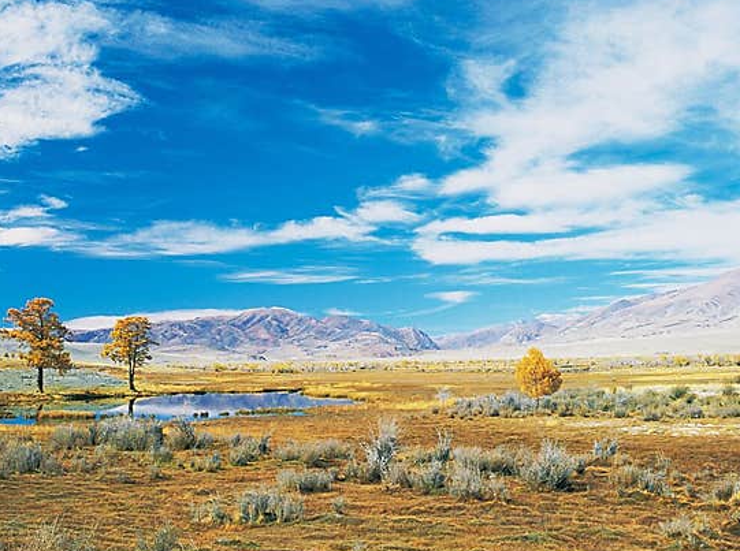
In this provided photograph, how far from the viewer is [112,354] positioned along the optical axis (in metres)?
56.1

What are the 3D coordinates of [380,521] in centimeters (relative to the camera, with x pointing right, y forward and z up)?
(16, 1235, -419)

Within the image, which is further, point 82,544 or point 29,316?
point 29,316

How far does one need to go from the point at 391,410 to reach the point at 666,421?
15757 millimetres

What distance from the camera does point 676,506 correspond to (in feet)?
45.1

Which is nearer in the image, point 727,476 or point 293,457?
point 727,476

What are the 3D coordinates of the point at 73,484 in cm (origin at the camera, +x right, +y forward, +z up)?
(-673, 1585, -471)

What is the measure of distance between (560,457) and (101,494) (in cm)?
1011

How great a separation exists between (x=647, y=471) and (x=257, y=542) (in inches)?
374

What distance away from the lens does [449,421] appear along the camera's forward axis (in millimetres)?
32408

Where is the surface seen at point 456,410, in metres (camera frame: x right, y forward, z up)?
(4.44, 37.39, -7.02)

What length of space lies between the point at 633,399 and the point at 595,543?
2778 centimetres

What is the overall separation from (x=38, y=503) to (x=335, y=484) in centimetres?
629

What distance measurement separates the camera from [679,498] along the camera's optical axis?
14.4 metres

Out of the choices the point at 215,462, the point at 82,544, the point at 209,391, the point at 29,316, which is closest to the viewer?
the point at 82,544

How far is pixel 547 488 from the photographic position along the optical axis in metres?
15.6

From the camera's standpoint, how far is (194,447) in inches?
895

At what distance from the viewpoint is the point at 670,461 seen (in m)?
18.7

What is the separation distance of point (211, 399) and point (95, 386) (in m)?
19.8

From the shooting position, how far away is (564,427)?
93.3 feet

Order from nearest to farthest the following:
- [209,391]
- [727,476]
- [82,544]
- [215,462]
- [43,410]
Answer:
1. [82,544]
2. [727,476]
3. [215,462]
4. [43,410]
5. [209,391]

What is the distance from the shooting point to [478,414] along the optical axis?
35.7m

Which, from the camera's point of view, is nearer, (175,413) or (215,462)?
(215,462)
